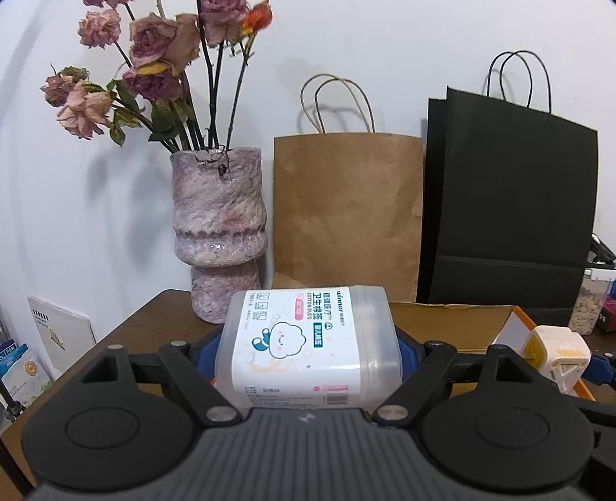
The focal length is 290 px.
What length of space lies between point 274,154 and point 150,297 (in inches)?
16.15

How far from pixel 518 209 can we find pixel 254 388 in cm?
35.8

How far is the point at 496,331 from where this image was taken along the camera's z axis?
32.2 centimetres

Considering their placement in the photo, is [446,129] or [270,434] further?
[446,129]

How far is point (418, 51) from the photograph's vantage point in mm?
348

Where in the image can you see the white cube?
[557,357]

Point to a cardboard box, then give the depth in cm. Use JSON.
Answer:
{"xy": [520, 322], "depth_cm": 28.5}

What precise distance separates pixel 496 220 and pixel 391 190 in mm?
140

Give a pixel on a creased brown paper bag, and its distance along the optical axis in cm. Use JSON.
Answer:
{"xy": [347, 218], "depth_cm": 37.6}

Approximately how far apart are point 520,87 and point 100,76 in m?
0.810

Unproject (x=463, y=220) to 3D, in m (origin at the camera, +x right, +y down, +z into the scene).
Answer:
(0.183, -0.036, 0.310)

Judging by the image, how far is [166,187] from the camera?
0.484 meters

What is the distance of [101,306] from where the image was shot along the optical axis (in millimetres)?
612

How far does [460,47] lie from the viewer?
0.330 metres

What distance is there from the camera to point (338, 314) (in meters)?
0.111

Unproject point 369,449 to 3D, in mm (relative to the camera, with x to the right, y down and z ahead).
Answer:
(12, 39, 47)

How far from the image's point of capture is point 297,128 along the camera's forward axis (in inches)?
16.50

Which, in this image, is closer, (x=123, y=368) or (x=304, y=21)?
(x=123, y=368)

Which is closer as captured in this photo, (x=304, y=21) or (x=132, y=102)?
(x=132, y=102)

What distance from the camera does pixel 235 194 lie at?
1.142ft

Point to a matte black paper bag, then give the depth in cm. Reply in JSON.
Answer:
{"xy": [506, 206], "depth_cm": 29.5}
